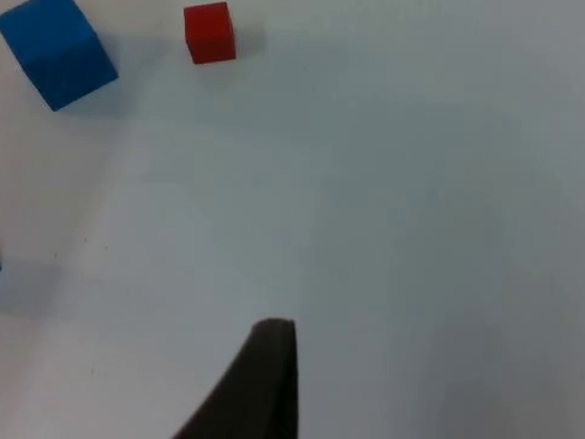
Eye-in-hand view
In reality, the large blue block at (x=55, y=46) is 4.9 centimetres wide.
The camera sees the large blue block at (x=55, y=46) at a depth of 45.6 centimetres.
